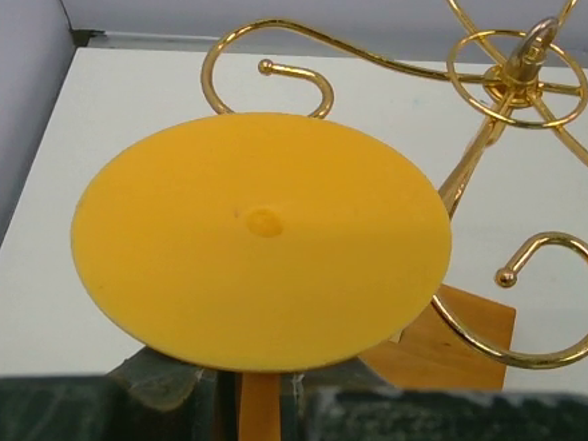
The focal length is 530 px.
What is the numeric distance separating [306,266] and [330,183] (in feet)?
0.079

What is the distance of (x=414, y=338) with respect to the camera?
465 millimetres

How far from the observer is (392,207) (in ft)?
0.357

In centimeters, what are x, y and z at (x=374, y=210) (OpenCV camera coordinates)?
(1.7, -0.2, 10.8)

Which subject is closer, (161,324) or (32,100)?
(161,324)

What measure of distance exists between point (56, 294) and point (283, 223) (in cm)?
46.9

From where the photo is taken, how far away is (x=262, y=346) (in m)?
0.084

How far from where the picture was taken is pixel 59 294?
0.506 meters

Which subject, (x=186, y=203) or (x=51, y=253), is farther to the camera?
(x=51, y=253)

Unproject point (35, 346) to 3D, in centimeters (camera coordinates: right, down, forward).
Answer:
(-24.0, 11.7, 47.8)

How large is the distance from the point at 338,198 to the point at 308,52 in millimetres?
625

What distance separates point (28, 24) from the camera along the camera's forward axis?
607 millimetres

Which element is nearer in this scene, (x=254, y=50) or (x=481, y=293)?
(x=481, y=293)

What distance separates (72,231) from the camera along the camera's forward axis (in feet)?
0.339

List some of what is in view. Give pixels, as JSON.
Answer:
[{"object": "yellow wine glass", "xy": [262, 235]}]

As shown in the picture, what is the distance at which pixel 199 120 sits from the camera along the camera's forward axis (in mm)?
127

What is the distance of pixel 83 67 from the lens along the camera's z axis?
0.675 m

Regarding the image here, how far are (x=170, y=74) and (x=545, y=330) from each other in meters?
0.523
